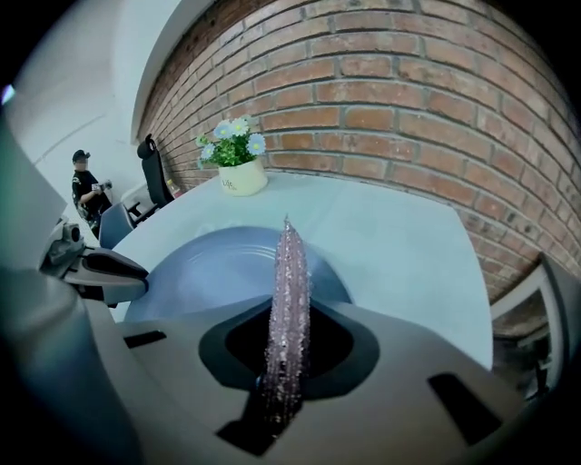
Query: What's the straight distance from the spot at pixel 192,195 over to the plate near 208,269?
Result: ~35.5cm
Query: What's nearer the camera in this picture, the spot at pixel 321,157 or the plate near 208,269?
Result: The plate near 208,269
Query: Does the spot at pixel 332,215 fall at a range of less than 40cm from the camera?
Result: Yes
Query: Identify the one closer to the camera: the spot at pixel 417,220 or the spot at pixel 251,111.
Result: The spot at pixel 417,220
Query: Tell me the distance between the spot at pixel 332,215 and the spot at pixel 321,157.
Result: ~20.4cm
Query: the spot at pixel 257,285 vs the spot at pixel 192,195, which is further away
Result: The spot at pixel 192,195
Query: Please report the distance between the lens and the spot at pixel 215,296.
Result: ~13.9cm
